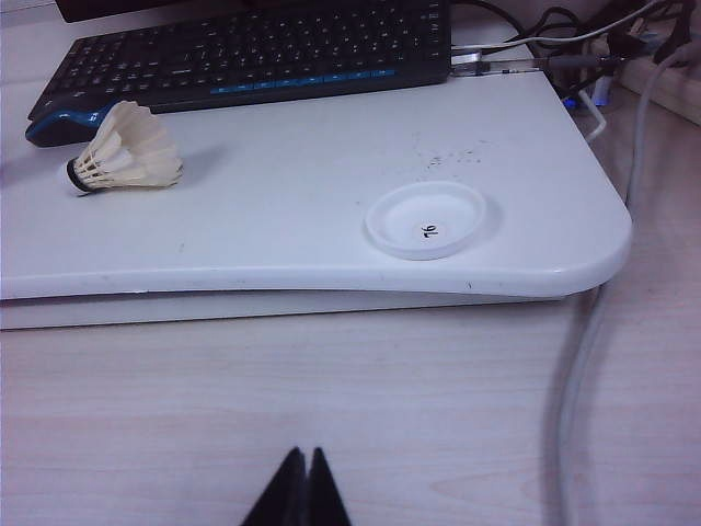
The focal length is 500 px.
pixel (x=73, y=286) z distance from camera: 307mm.
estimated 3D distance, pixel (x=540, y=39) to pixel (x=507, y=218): 312mm.
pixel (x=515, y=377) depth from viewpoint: 264mm.
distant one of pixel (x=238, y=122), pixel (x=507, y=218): Pixel (x=238, y=122).
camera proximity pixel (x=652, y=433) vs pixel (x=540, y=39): Pixel (x=652, y=433).
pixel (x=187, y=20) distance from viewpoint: 599mm.
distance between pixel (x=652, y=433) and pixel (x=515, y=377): 65mm.
